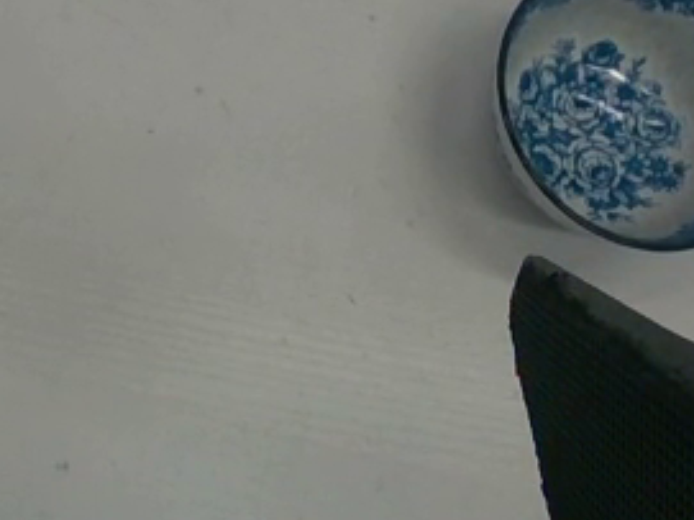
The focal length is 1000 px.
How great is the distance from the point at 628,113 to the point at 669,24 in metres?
0.040

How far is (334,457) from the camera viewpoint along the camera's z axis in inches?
15.05

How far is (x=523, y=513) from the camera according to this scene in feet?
1.308

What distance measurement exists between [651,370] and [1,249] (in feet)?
0.993

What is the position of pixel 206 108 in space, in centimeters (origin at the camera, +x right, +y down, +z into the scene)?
(-5.7, -6.1, 39.4)

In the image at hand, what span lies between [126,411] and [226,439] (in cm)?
3.8

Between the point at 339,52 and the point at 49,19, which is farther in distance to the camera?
the point at 339,52

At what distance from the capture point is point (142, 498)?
360mm

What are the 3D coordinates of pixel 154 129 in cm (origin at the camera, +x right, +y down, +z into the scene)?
(-7.6, -5.1, 38.6)

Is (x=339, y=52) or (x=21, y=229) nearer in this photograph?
(x=21, y=229)

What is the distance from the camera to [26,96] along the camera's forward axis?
37.4 cm

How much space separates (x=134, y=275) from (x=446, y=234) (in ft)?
0.418

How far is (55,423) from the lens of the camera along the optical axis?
356 mm

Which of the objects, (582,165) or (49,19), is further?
(582,165)

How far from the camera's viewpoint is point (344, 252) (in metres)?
0.399

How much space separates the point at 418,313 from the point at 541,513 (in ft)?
0.290

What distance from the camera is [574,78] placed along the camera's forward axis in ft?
1.407

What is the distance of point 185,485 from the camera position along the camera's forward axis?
0.365 m

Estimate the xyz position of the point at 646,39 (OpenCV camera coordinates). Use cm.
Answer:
(12.5, -9.3, 42.4)

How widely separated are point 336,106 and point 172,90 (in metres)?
0.068

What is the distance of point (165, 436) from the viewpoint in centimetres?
36.6
